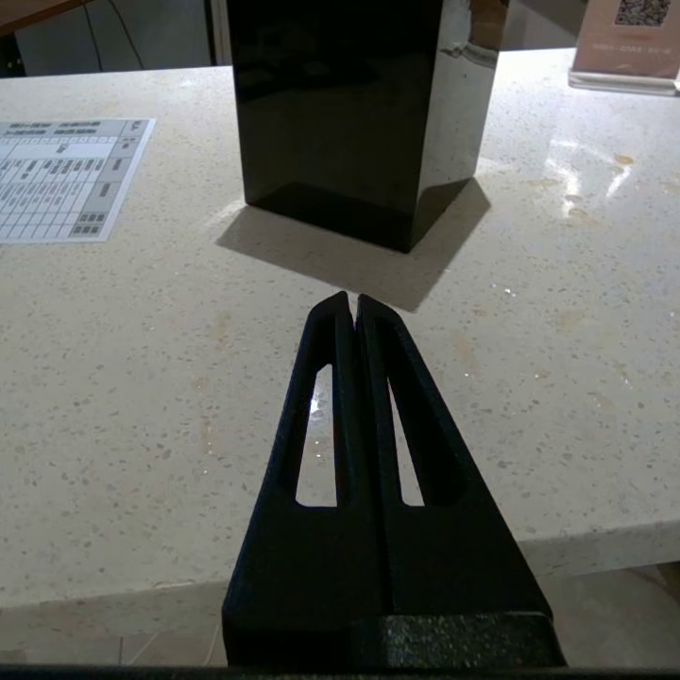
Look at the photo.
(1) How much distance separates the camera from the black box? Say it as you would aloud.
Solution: Thirty-seven centimetres
